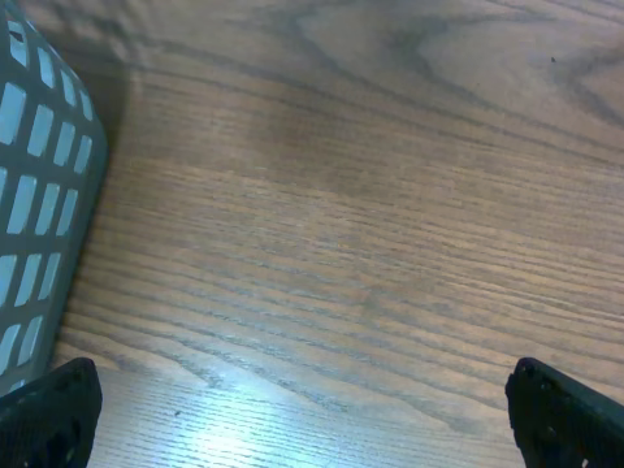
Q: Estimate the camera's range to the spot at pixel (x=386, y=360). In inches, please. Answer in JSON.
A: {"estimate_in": 11}
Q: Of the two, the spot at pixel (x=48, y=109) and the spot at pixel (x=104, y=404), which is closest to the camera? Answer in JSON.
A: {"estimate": "spot at pixel (x=48, y=109)"}
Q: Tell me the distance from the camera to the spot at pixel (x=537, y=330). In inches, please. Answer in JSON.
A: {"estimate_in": 11}
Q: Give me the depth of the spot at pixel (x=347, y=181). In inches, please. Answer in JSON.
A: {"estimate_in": 11}
